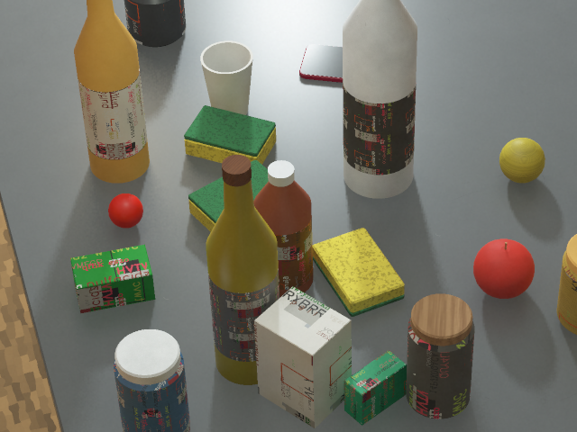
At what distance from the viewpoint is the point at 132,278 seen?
2.049m

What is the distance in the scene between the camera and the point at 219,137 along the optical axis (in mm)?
2238

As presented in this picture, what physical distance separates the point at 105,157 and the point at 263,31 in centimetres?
36.2

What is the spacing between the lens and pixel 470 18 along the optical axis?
8.051 ft

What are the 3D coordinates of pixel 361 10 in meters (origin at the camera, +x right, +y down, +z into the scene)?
(0.085, -0.237, 2.033)

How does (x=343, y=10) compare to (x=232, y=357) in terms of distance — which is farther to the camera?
(x=343, y=10)

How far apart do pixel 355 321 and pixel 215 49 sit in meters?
0.450

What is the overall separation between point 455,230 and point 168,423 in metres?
0.476

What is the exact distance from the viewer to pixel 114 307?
2.075 meters

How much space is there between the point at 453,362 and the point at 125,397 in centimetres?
34.8

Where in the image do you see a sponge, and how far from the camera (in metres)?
(358, 272), 2.070 metres

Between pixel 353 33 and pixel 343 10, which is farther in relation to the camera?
pixel 343 10

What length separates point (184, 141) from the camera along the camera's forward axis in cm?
228.4

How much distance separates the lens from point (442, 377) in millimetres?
1884

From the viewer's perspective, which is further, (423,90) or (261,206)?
(423,90)

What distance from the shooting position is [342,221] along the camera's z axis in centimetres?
216.8

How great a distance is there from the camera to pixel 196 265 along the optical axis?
212.1 cm

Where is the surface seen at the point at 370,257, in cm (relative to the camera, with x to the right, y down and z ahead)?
(9.8, 5.0, 208.7)
